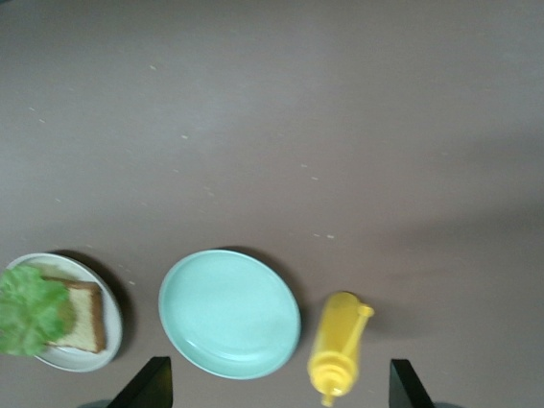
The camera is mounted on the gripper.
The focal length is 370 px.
Question: Checking: how far is the lettuce leaf at x=36, y=314 from the bottle at x=333, y=360 in inches? Tell me briefly.
Answer: Best guess: 18.6 inches.

Question: Checking: how far is the plate at x=228, y=312 from the toast at x=86, y=336 in inches? Tell me briefly.
Answer: Best guess: 9.2 inches.

